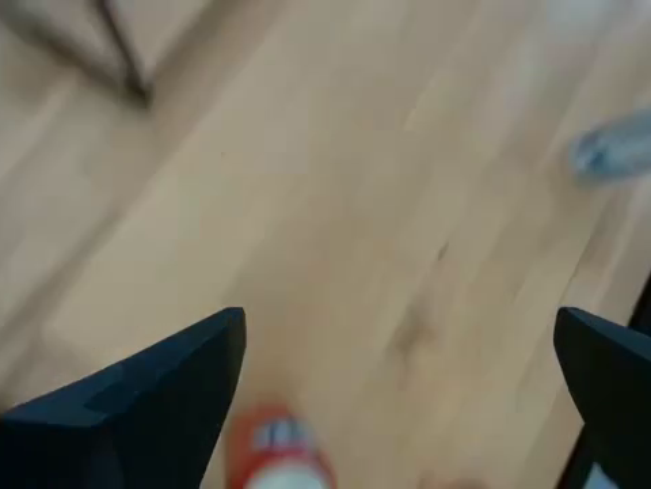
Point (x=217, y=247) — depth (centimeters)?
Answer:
approximately 35.7 centimeters
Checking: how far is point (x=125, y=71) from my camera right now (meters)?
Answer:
approximately 0.313 meters
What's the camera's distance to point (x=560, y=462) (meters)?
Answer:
approximately 0.423 meters
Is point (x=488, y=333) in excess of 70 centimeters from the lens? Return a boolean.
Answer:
false
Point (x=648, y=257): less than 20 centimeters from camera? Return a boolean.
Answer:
false
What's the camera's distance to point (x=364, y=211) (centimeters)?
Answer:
approximately 38.7 centimeters
